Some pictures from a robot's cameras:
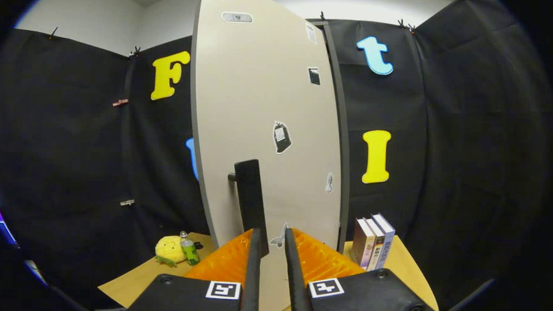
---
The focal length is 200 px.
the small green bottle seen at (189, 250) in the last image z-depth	26.1 inches
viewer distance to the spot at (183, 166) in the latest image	37.0 inches
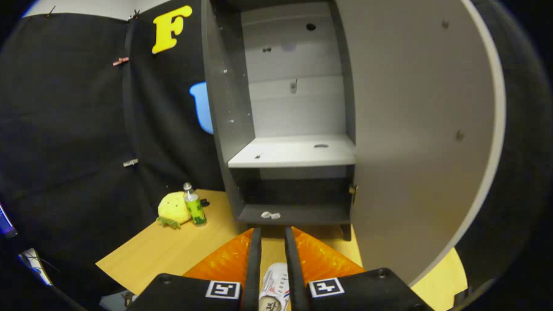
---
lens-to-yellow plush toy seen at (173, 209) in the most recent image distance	27.1 inches
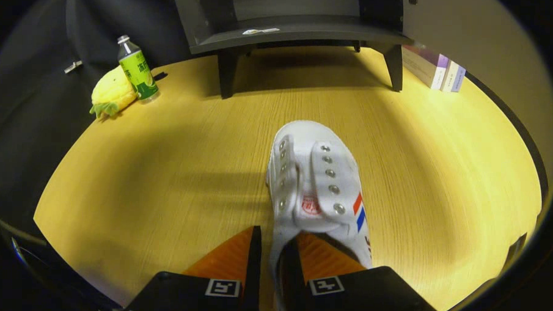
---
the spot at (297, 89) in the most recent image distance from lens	12.7 inches
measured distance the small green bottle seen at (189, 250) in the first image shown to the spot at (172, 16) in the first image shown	65.0 inches
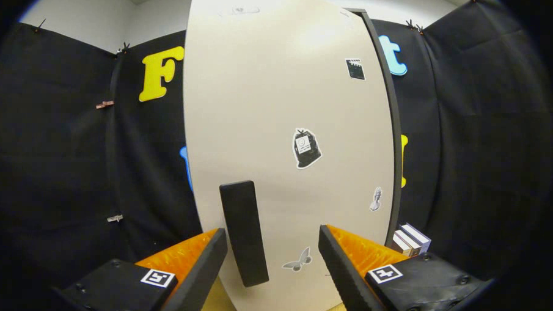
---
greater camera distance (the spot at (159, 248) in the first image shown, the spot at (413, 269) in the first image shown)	the spot at (159, 248) in the first image shown
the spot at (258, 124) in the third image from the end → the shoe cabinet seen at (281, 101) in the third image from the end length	5.0 inches
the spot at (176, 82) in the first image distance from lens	36.0 inches
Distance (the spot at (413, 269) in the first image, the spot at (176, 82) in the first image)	58.1 inches
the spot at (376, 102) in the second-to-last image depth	10.8 inches
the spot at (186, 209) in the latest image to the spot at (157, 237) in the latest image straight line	10.3 inches
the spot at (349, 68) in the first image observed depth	33.7 inches
